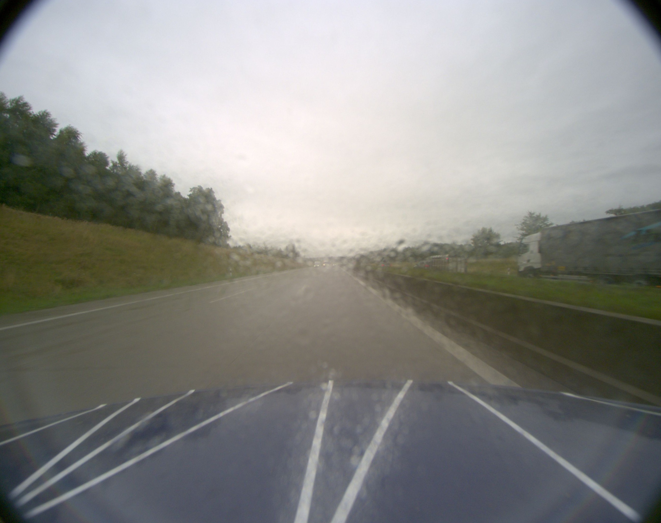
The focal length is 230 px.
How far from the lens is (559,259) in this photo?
609 inches

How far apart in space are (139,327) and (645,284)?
69.4 ft

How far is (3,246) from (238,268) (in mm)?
26021

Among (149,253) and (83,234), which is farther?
(149,253)

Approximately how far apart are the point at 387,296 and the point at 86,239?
90.1 feet

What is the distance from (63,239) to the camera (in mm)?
19151

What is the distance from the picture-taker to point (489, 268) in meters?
39.0

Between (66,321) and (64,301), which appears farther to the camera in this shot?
(64,301)

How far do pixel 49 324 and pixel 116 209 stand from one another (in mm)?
39711

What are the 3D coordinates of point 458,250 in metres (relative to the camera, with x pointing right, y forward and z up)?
(43.28, 79.54, 4.68)

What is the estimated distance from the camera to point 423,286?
7113 millimetres

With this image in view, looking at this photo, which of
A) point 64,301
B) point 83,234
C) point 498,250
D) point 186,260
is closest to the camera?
point 64,301

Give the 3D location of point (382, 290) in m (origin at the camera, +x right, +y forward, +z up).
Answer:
(2.71, 12.50, -1.40)

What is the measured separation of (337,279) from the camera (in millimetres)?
21058

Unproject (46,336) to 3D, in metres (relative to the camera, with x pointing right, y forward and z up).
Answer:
(-7.30, 5.95, -1.86)

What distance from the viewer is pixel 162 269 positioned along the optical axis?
23.0 m

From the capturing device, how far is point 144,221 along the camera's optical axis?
1615 inches

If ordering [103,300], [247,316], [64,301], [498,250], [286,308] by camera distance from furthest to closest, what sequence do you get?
[498,250] > [103,300] > [64,301] > [286,308] > [247,316]

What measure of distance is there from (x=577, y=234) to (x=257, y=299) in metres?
19.3

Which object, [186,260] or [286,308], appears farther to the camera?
[186,260]

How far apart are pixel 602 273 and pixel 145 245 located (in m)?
40.5

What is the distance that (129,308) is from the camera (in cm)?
980

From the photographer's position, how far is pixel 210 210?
61377mm
